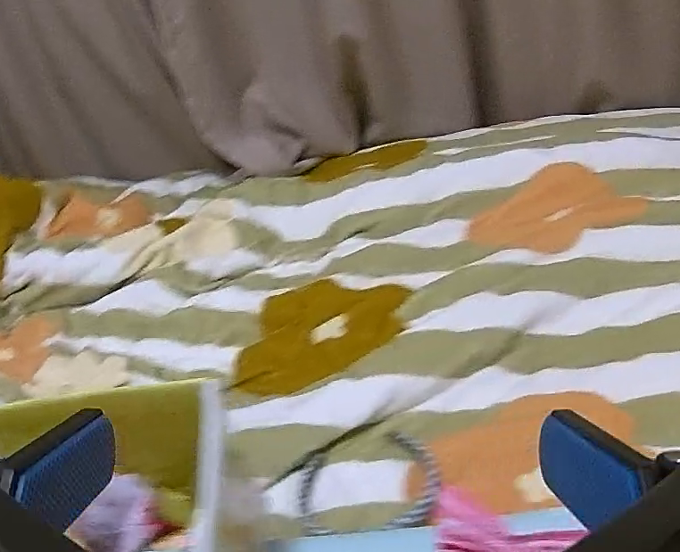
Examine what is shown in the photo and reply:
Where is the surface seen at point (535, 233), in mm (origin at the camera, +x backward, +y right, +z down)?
(-951, 289, -63)

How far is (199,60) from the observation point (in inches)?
48.35

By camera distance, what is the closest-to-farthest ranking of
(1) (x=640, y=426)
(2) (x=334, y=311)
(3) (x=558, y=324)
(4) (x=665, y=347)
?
(1) (x=640, y=426) → (4) (x=665, y=347) → (3) (x=558, y=324) → (2) (x=334, y=311)

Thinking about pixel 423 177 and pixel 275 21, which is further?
pixel 275 21

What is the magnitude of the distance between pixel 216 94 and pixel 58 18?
41.4 cm

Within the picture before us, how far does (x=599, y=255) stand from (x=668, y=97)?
671 mm

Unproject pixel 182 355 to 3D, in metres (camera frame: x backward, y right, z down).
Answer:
(-0.913, -0.221, 0.112)

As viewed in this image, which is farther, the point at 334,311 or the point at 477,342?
the point at 334,311

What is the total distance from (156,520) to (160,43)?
1128 mm

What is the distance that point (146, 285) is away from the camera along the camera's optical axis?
1.057 meters

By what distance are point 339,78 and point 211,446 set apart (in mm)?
1074

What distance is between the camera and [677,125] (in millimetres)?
1163

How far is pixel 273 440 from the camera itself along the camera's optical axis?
74.0 centimetres

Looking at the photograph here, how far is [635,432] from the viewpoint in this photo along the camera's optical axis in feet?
2.099

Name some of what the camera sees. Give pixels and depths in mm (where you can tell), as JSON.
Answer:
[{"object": "box", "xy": [144, 416], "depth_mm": 394}, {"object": "striped cord", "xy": [367, 466]}]

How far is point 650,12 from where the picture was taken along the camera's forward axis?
3.971ft

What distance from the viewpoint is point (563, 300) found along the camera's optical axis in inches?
32.80

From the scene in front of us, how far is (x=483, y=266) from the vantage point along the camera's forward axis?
2.956 feet
